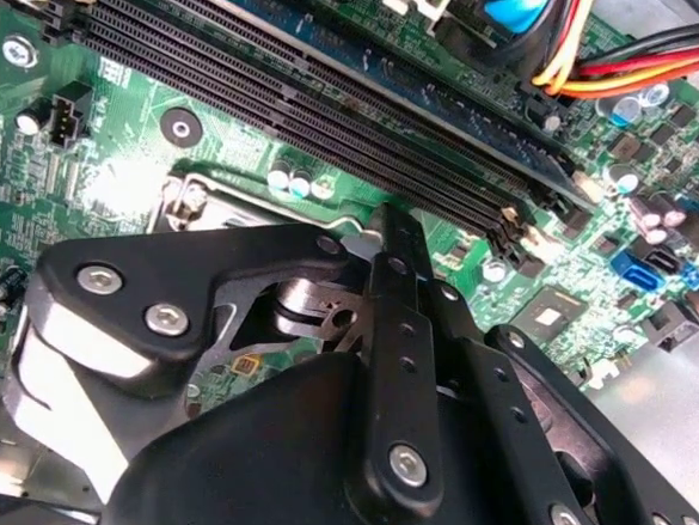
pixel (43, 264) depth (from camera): 0.07 m
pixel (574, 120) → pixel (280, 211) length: 0.09 m
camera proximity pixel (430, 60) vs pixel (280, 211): pixel (430, 60)
